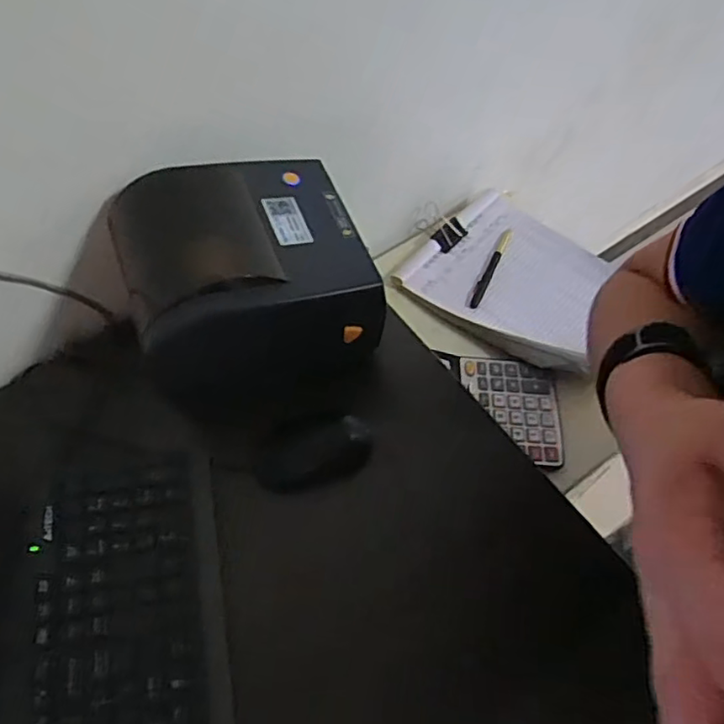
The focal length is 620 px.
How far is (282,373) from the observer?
1.976ft

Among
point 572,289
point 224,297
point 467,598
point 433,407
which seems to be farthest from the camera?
point 572,289

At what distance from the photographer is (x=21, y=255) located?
56.4 centimetres

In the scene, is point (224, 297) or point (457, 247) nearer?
point (224, 297)

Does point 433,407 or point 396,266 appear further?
point 396,266

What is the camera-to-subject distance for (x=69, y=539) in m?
0.524

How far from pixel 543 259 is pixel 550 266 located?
14 mm

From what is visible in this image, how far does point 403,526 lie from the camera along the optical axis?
22.33 inches

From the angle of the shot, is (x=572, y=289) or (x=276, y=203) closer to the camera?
(x=276, y=203)

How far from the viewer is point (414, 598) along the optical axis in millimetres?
545

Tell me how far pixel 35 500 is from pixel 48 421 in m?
0.084

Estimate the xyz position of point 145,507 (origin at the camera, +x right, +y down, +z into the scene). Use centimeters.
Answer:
(-19.0, 12.7, 54.6)

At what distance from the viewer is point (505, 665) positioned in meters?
0.514

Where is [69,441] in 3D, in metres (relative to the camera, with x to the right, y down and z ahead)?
(-0.279, 0.076, 0.594)

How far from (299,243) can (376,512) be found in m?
0.251

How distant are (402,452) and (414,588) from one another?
0.392ft

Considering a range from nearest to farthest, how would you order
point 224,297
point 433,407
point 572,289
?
point 224,297, point 433,407, point 572,289

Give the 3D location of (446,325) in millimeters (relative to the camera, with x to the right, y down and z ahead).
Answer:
(110, -48, 805)

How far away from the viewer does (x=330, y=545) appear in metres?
0.564

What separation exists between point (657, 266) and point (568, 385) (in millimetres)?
370

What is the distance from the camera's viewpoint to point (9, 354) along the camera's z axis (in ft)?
1.959

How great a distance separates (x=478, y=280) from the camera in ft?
2.741

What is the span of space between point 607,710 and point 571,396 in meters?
0.350
